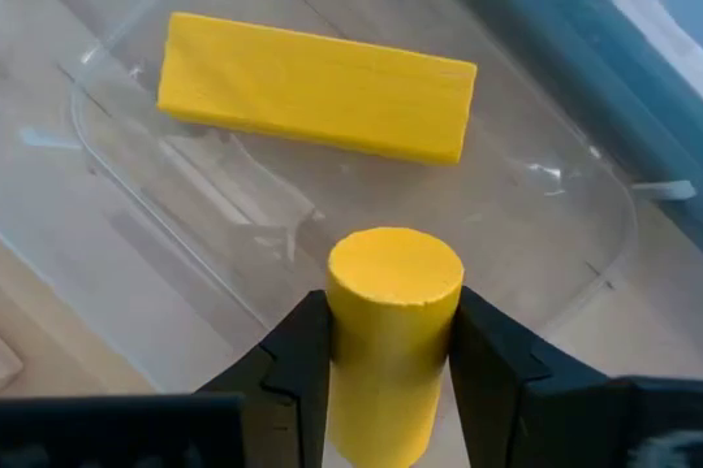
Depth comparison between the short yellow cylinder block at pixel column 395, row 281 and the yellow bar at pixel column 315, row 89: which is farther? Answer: The yellow bar, by depth.
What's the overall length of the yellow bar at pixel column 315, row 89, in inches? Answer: Probably 3.5 inches.
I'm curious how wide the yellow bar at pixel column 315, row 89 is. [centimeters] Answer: That'd be about 3.0 centimeters.
